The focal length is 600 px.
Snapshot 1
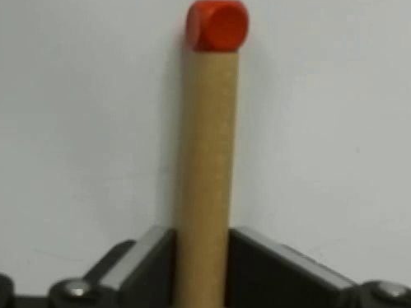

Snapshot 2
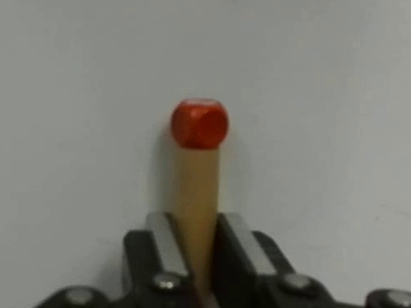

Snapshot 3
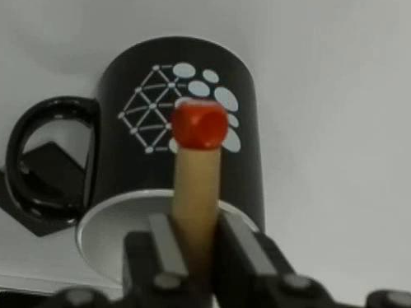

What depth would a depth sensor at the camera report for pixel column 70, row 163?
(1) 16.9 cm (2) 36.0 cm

2

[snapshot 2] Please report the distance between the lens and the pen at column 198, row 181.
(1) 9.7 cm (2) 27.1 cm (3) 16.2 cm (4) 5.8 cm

3

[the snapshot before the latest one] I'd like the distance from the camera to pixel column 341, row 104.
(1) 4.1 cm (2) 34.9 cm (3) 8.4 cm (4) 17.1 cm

4

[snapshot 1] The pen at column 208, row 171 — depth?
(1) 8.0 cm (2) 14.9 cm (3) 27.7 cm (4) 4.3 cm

2

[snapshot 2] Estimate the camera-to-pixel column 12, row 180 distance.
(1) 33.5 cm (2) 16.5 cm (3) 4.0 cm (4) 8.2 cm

2

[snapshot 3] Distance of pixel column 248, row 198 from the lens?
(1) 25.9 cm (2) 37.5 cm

1

